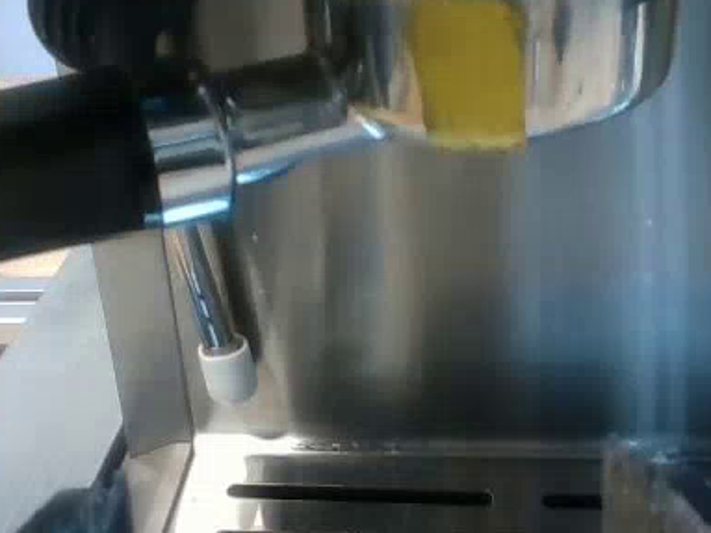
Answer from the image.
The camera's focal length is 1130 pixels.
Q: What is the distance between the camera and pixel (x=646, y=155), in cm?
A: That's 25.2 centimeters.
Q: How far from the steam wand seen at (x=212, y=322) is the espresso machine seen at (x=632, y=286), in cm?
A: Approximately 10.0 centimeters.
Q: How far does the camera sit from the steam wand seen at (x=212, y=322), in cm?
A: 27.5 centimeters from the camera.
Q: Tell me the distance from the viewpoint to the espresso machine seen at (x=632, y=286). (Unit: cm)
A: Somewhere near 26.7 centimeters.
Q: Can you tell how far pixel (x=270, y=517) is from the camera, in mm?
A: Approximately 276 millimeters.
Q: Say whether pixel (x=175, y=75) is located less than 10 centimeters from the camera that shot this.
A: No
